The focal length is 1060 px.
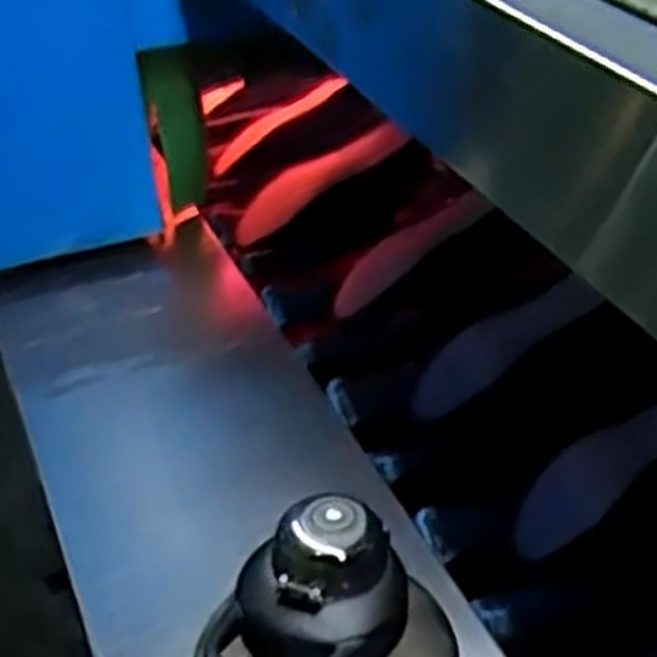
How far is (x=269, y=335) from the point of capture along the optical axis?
966 mm

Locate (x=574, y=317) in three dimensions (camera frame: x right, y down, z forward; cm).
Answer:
(21.6, -1.0, 91.9)

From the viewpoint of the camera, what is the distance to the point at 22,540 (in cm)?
112.3

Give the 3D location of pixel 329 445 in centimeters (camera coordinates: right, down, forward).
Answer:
(0.2, 9.2, 83.7)

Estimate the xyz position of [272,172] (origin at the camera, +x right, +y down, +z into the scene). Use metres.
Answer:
(-0.060, -0.172, 1.184)

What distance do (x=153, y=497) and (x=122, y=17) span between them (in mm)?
437

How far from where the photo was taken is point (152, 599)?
28.09 inches

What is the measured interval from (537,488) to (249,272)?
413mm

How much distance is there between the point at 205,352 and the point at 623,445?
0.366m

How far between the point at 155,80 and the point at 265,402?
323 millimetres

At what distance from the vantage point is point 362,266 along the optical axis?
3.405ft

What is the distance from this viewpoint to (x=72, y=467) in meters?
0.803

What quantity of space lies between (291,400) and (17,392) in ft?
0.704

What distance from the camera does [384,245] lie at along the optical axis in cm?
104.5

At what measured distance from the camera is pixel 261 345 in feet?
3.123

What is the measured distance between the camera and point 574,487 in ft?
2.668

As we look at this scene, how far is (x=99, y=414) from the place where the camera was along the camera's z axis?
2.796ft
